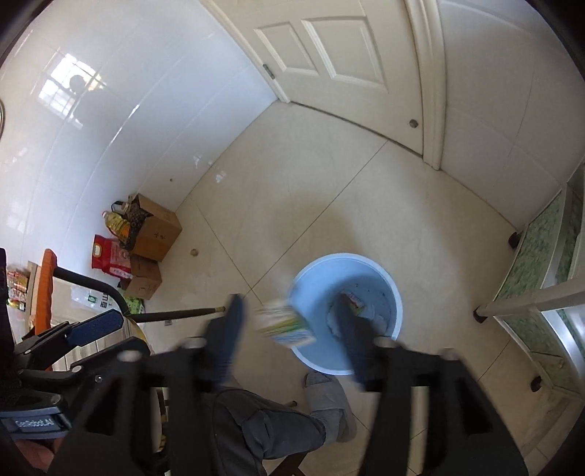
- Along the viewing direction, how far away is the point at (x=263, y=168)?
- approximately 1.080 m
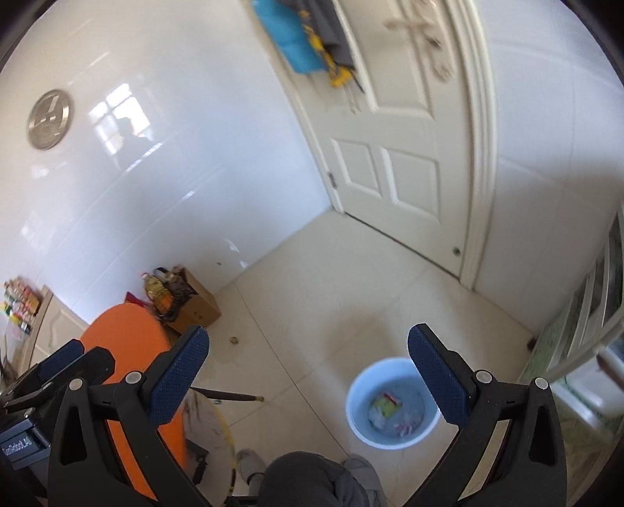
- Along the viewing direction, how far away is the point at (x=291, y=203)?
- approximately 1.455 m
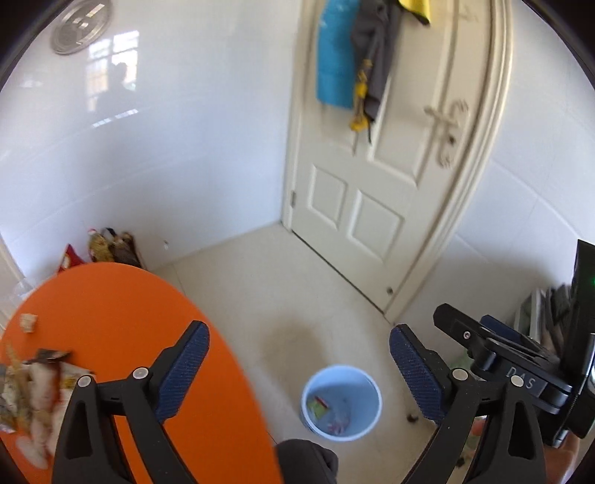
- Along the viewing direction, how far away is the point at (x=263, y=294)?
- approximately 1.293 m
